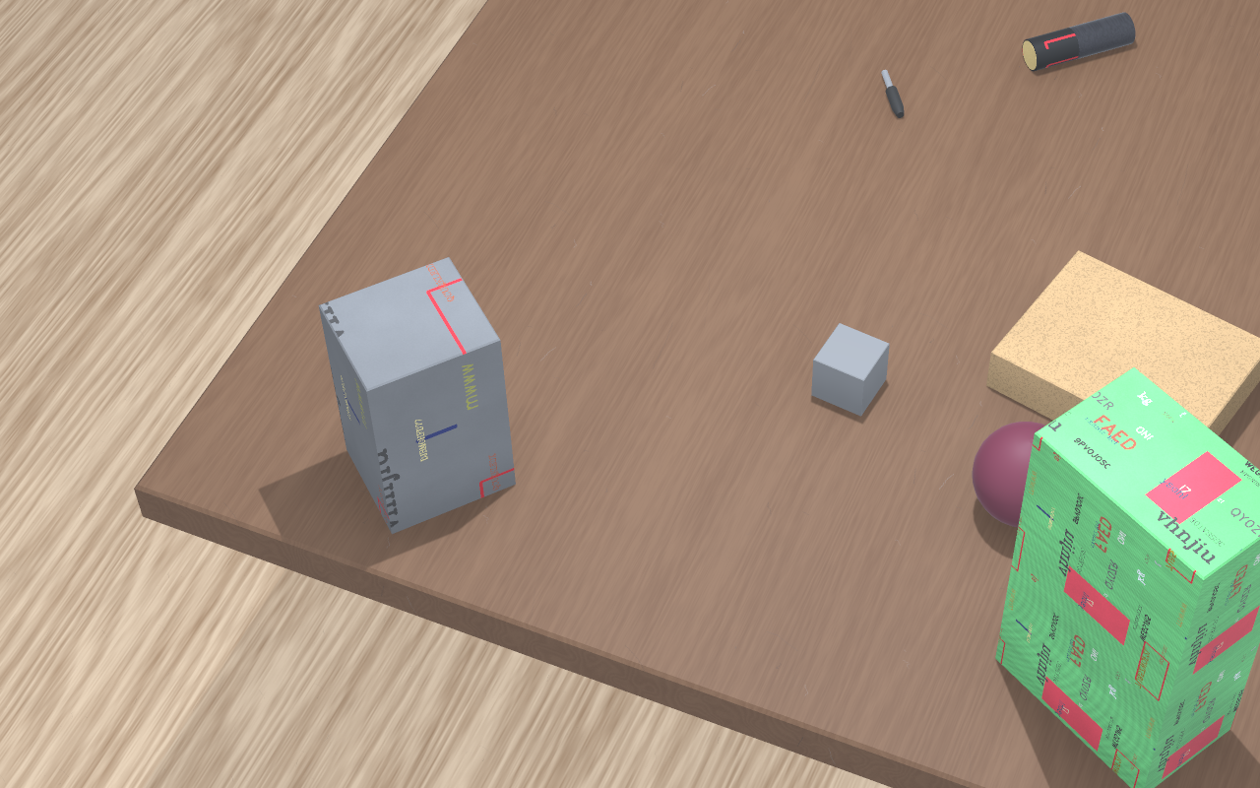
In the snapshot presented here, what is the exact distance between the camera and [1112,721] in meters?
1.103

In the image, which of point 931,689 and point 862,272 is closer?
point 931,689

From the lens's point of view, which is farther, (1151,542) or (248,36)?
(248,36)

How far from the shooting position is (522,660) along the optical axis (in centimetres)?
209.6

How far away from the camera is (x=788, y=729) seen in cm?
115.8

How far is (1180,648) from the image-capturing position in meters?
1.020

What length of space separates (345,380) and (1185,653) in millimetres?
449

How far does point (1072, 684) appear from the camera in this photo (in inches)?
44.02

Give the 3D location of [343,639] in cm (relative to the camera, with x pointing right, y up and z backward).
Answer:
(-26.6, -22.8, -211.6)

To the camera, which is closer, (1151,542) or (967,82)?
(1151,542)

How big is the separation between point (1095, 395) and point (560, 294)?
1.306 feet

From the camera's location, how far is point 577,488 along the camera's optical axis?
125.1 centimetres

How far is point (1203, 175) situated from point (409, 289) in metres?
0.515

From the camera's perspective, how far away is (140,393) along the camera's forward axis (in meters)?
2.316

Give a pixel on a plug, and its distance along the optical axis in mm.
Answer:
(893, 96), 1435 mm

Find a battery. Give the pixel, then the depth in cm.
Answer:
(1078,41), 144.8 cm

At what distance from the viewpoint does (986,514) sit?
4.043 ft

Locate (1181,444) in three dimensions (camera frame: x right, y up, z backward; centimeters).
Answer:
(24.8, -2.3, -102.4)

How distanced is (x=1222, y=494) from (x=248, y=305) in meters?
1.540
